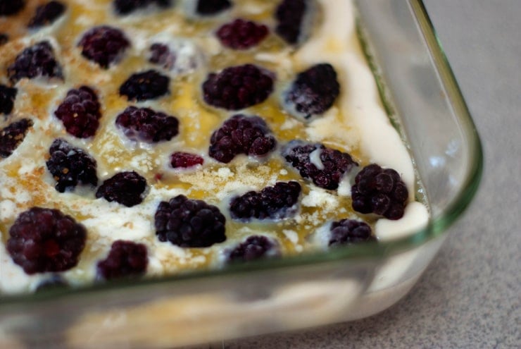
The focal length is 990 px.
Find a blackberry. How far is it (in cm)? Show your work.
Pixel: (46, 240)
Edge pixels: (7, 240), (84, 241)
Span in the image = √((84 - 7)² + (241 - 240)²) = 77 px
Actual span ≈ 2.4 cm
Distance = focal length × actual span / span in the image = 990 × 2.4 / 77 = 30.9 cm
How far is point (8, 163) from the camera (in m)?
0.339
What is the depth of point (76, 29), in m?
0.385
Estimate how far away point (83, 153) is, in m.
0.341
